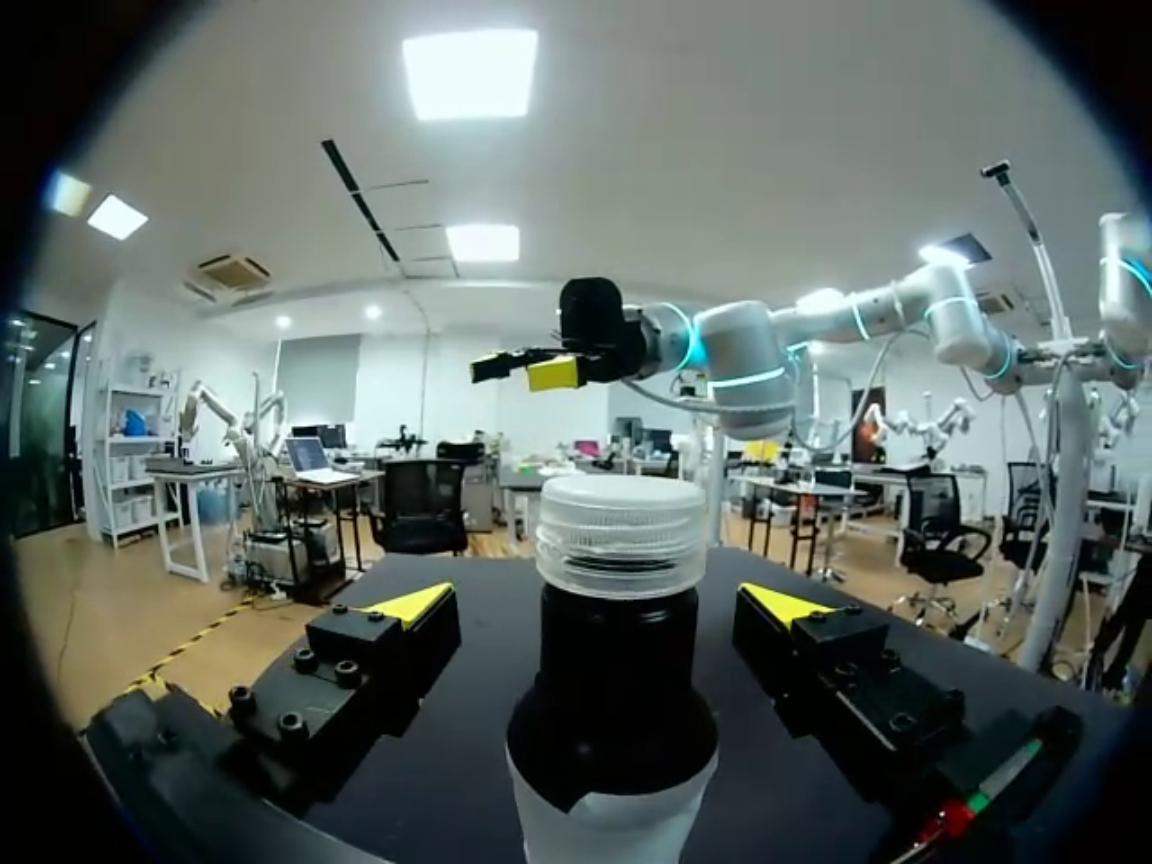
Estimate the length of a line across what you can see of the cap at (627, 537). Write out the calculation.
True size: about 3.6 cm
Edges: (537, 537), (702, 537)
Size in the image = 702 - 537 = 165 px
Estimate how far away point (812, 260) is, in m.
2.354
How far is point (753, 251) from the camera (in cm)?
239.1
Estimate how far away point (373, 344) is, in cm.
380.4
